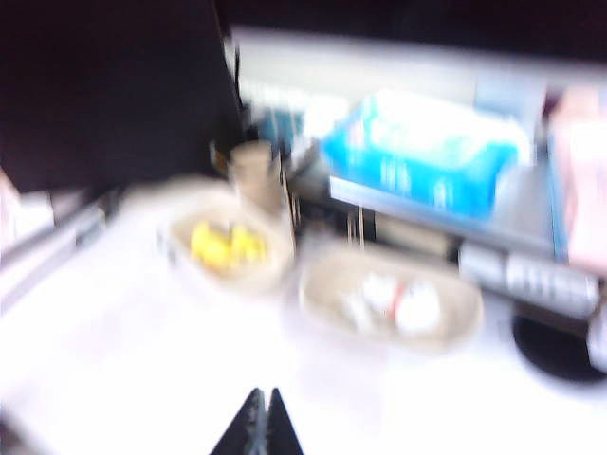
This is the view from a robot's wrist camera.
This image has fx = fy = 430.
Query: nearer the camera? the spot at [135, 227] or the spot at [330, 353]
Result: the spot at [330, 353]
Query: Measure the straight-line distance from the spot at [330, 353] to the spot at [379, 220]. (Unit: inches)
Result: 6.5in
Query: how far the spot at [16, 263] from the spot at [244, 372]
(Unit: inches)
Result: 16.0in
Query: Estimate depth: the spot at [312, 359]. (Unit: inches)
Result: 18.3in
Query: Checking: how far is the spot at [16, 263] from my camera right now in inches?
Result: 24.8in
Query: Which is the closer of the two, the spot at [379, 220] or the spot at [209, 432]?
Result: the spot at [209, 432]
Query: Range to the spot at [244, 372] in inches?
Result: 18.1in
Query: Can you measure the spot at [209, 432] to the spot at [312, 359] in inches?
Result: 4.9in
